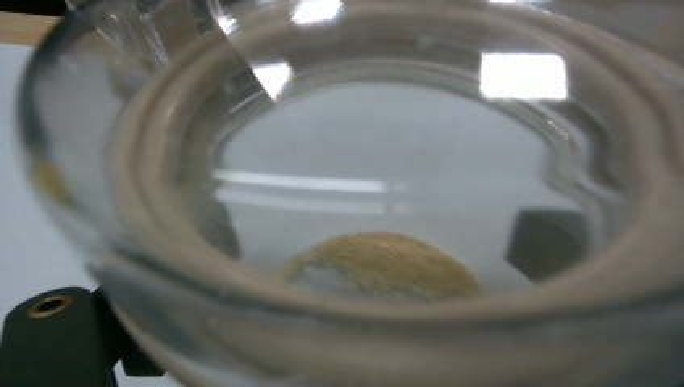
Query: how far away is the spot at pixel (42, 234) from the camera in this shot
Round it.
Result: Around 16 centimeters
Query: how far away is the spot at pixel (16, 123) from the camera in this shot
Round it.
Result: Around 22 centimeters
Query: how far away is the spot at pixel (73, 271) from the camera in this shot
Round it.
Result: Around 14 centimeters
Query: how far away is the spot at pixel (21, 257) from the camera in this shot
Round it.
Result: Around 15 centimeters
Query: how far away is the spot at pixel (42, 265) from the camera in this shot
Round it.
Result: Around 15 centimeters
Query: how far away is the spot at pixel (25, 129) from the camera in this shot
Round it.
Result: Around 21 centimeters
